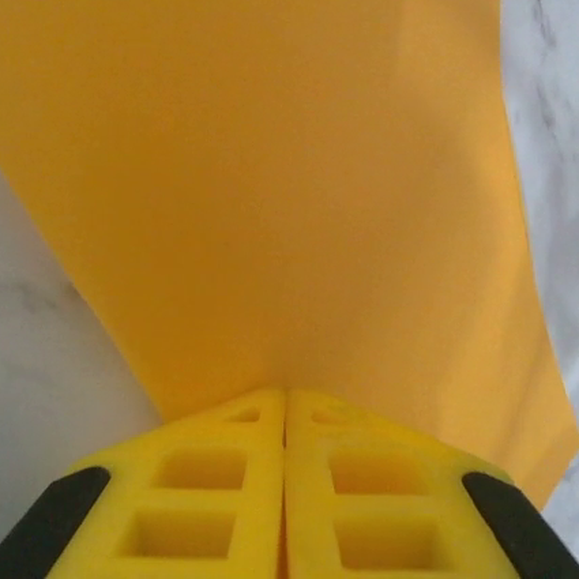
The off-center distance of the paper seen at (244,123) from the gripper centerline is 7mm to the left.
The axial distance from the jaws to the paper seen at (244,123) is 11mm.
In the camera picture, the vertical way to aim at the paper seen at (244,123) is up.
